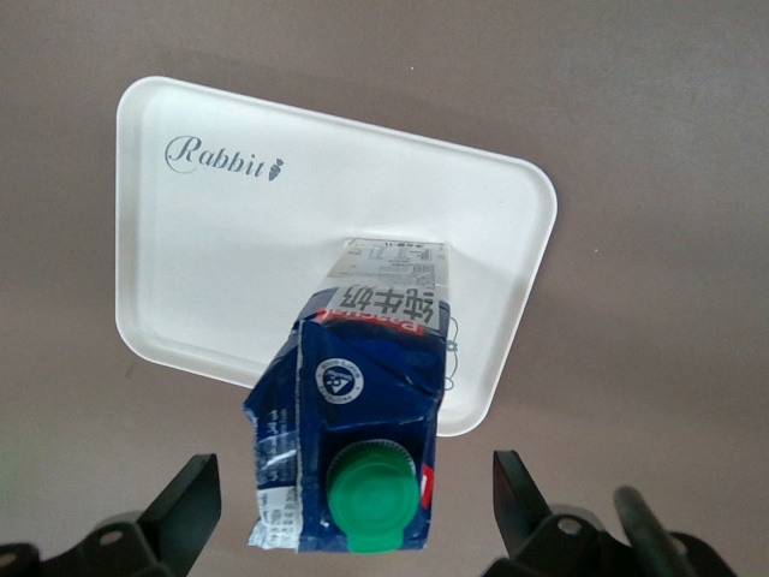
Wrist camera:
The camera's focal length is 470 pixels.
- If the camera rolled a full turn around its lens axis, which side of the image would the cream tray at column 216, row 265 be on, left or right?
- left
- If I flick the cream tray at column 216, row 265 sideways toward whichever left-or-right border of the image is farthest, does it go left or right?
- right
